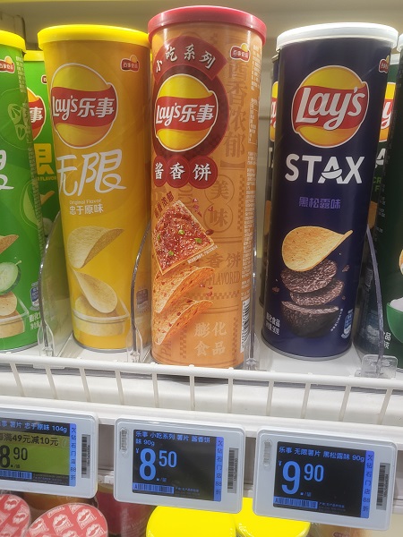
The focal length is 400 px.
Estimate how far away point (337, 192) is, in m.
0.279
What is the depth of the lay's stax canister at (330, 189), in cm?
31.8
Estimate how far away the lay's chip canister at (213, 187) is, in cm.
29.8
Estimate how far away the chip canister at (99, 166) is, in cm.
32.7
